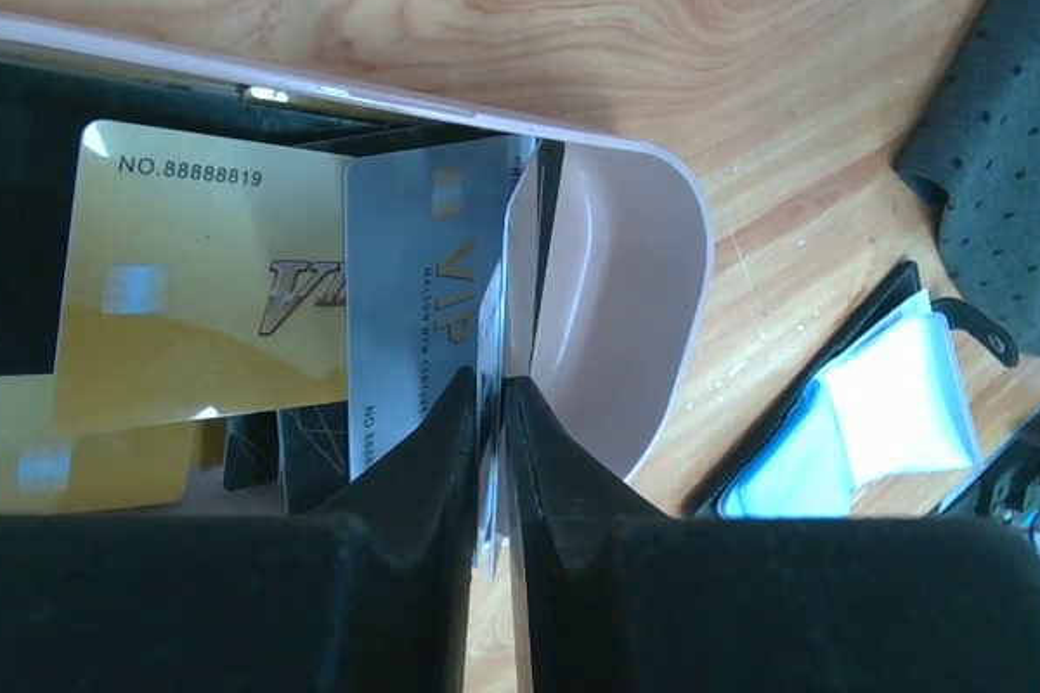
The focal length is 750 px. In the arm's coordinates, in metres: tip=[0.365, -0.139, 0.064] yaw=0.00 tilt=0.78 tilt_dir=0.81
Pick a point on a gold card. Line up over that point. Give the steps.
Gold card: at (203, 276)
Spot straight below the gripper: (381, 297)
Offset right in the image: about -0.048 m
Offset up in the image: about 0.023 m
Image right, in the arm's axes = (cos(yaw), sin(yaw)) = (cos(0.00), sin(0.00)) = (1.000, 0.000)
Image up, in the arm's axes = (-sin(yaw), cos(yaw)) = (0.000, 1.000)
Move = offset right * image right + offset up * image up = -0.048 * (1.000, 0.000) + 0.023 * (0.000, 1.000) = (-0.048, 0.023) m
Target = tip + move = (0.365, -0.139) + (-0.048, 0.023) = (0.317, -0.116) m
Distance to move = sqrt((-0.048)^2 + 0.023^2) = 0.053 m
Already lined up (within 0.02 m)? 0.053 >= 0.02, so no
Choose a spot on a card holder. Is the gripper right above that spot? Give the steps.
Card holder: at (898, 286)
Spot straight below the gripper: (381, 297)
Offset right in the image: about 0.249 m
Offset up in the image: about -0.042 m
Image right, in the arm's axes = (cos(yaw), sin(yaw)) = (cos(0.00), sin(0.00)) = (1.000, 0.000)
Image up, in the arm's axes = (-sin(yaw), cos(yaw)) = (0.000, 1.000)
Move = offset right * image right + offset up * image up = 0.249 * (1.000, 0.000) + (-0.042) * (0.000, 1.000) = (0.249, -0.042) m
Target = tip + move = (0.365, -0.139) + (0.249, -0.042) = (0.614, -0.181) m
Distance to move = sqrt(0.249^2 + (-0.042)^2) = 0.253 m
Lined up (within 0.02 m)? 0.253 >= 0.02, so no
